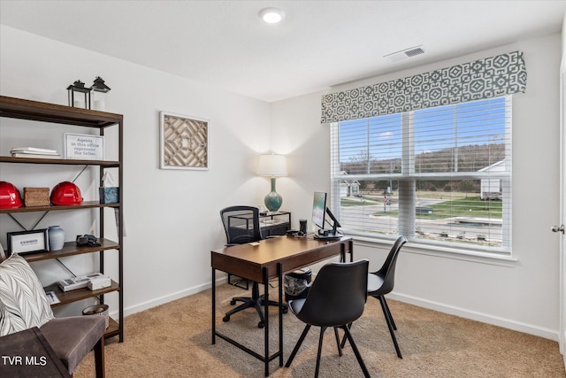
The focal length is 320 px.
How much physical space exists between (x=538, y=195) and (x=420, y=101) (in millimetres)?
1291

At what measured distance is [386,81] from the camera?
11.3ft

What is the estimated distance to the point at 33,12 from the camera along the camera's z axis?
220 cm

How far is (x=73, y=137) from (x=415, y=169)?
3.10 meters

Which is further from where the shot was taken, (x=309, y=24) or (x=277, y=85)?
(x=277, y=85)

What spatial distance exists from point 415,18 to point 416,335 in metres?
2.45

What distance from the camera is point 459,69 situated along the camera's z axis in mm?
2914

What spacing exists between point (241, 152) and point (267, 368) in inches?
107

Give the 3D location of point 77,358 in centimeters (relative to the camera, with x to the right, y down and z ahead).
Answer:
(-106, 87, 164)

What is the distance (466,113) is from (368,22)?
53.6 inches

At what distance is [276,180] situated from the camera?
456 cm

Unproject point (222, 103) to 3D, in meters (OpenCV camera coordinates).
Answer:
(-0.75, -1.06, 3.94)

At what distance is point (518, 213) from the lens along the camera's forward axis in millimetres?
2684

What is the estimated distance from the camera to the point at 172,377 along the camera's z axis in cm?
210

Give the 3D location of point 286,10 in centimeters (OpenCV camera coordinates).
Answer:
(3, -121, 216)

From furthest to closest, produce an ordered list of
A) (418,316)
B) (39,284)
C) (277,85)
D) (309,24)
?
1. (277,85)
2. (418,316)
3. (309,24)
4. (39,284)

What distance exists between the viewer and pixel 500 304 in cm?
278

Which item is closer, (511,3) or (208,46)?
(511,3)

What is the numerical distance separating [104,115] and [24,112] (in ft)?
1.68

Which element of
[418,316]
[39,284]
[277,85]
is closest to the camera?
[39,284]

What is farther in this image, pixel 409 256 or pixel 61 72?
pixel 409 256

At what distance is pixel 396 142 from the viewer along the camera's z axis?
3436 millimetres

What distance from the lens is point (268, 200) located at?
420 cm
